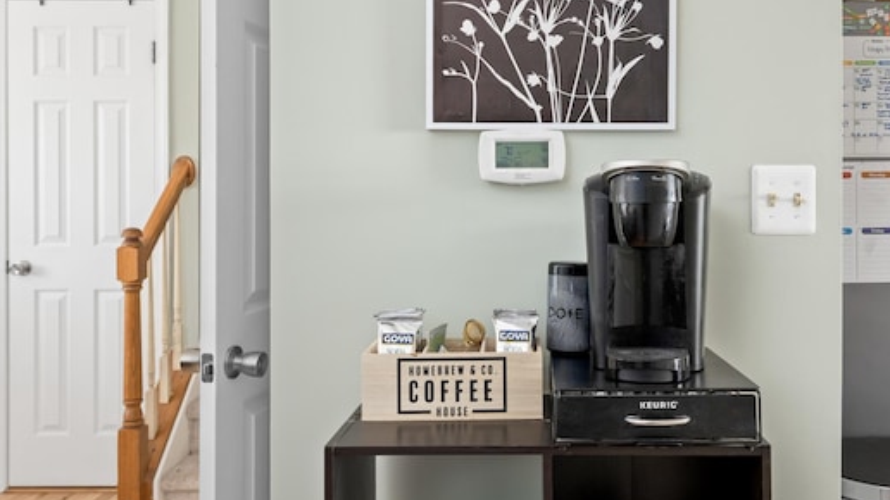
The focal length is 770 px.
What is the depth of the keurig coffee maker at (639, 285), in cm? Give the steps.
Endpoints: (646, 162), (646, 383)
Physical size ≈ 36.2 cm
Size in pixels = 383 - 162 = 221 px
Distance from the camera = focal length × physical size / size in pixels = 770 × 36.2 / 221 = 126.1 cm
